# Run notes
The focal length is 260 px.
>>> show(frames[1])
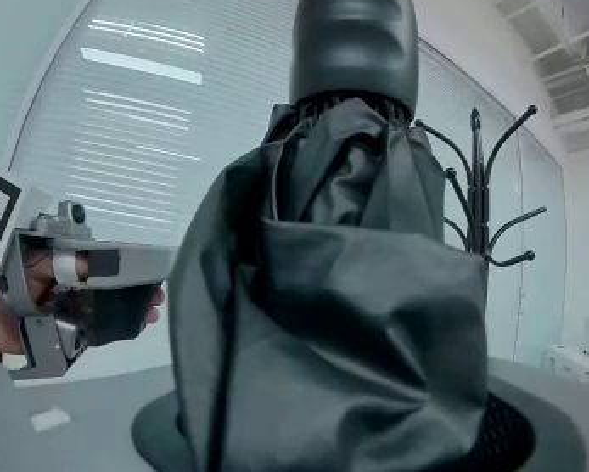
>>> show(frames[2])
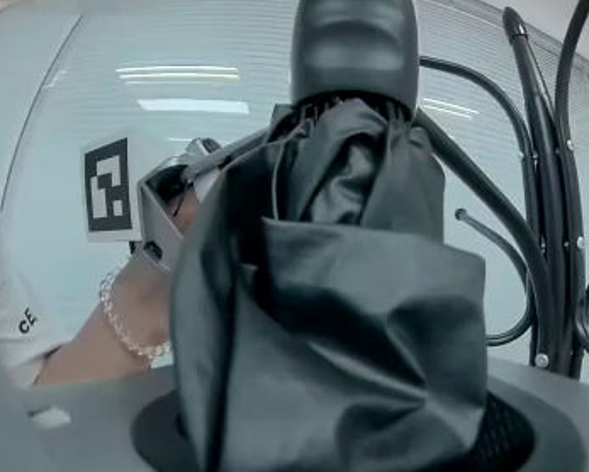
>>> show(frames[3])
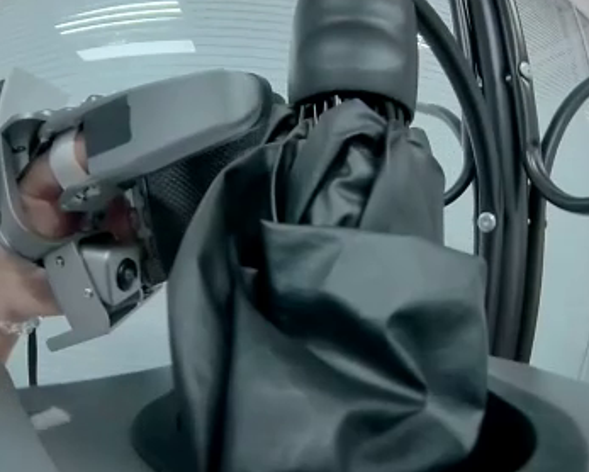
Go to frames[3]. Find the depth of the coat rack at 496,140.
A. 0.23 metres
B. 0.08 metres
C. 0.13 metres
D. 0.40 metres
C.
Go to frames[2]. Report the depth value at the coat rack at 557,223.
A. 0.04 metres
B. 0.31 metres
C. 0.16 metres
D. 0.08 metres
C.
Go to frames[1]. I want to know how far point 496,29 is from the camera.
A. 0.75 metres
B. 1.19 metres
B.
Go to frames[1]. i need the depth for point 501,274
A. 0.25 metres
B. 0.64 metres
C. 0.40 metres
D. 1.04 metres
D.
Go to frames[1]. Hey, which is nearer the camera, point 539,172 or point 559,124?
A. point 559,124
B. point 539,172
B.
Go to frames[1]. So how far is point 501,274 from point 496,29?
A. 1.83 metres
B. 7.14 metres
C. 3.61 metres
A.
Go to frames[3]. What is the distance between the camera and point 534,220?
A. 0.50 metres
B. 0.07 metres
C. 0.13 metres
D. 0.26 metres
C.
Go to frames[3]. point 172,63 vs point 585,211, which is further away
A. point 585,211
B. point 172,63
B.
